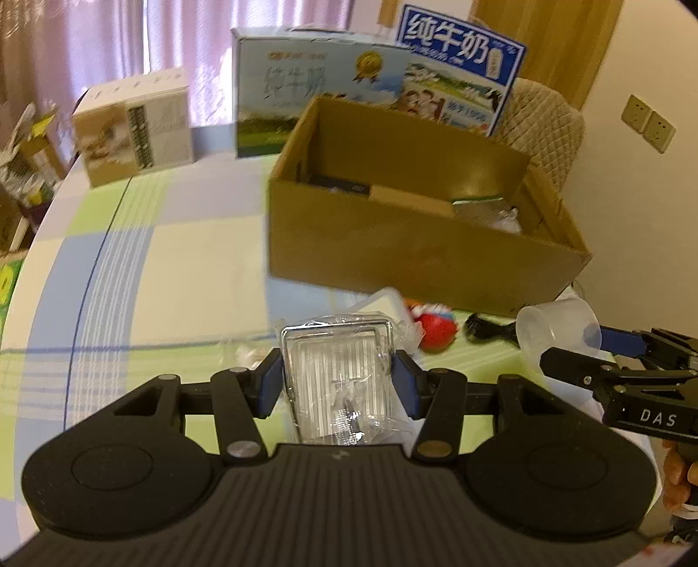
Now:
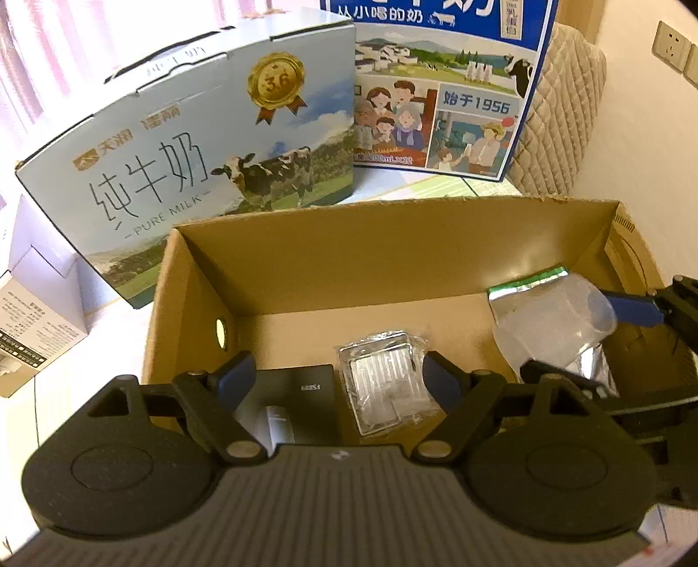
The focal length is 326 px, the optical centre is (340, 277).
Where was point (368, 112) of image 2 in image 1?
[404, 104]
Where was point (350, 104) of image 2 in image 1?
[397, 92]
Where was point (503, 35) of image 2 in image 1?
[487, 75]
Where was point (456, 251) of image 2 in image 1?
[436, 157]
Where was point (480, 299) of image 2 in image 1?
[447, 204]
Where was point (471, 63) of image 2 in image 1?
[467, 88]
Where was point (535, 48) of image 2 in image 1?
[504, 85]
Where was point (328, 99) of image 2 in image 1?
[388, 83]
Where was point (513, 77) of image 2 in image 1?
[490, 100]
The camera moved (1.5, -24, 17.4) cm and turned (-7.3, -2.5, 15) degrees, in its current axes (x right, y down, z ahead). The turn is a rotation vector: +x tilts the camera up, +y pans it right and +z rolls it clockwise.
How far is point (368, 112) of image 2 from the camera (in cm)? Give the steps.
Match in image 1: (404, 104)
Lens distortion: too large to triangulate
Estimated depth ≈ 32.3 cm
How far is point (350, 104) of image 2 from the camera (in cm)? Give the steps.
Match in image 1: (397, 92)
Lens distortion: too large to triangulate
Estimated depth ≈ 26.2 cm
